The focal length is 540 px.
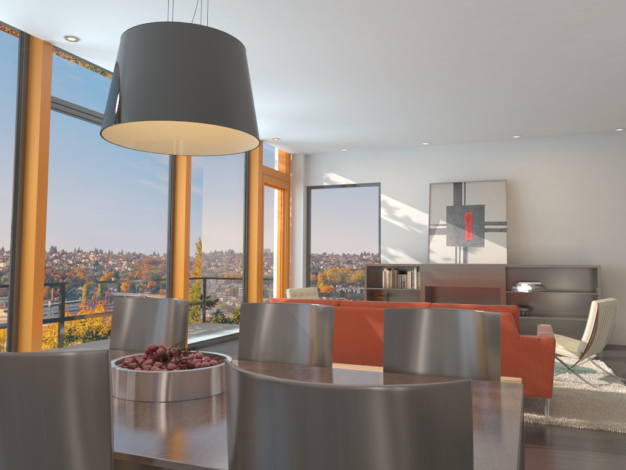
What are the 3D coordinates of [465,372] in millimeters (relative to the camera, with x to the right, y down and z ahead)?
(632, 589, 2248)

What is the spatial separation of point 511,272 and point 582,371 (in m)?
2.85

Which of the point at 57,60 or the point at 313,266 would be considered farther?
the point at 313,266

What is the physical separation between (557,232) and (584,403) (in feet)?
14.7

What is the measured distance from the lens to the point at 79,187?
5499mm

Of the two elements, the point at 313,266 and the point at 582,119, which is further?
the point at 313,266

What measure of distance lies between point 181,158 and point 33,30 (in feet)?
8.16

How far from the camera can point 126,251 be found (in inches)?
241

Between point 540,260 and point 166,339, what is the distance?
277 inches

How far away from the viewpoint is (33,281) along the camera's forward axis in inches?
187

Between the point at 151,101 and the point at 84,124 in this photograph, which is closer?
the point at 151,101

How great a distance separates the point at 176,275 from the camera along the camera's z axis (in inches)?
269

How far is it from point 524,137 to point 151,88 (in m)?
7.81

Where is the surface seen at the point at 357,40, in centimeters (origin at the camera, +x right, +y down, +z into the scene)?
(40, -169, 485)

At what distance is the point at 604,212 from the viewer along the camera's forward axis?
8.11 meters

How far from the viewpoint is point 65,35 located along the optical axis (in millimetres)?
4773

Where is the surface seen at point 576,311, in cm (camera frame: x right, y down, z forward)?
(390, 121, 804)

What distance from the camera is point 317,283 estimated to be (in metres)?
9.84

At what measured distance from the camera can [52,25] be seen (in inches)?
180

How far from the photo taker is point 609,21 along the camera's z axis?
4423 millimetres

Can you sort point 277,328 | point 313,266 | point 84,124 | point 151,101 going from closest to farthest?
point 151,101 < point 277,328 < point 84,124 < point 313,266

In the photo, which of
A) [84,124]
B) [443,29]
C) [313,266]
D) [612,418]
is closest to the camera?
[612,418]

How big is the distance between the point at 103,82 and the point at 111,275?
6.84ft
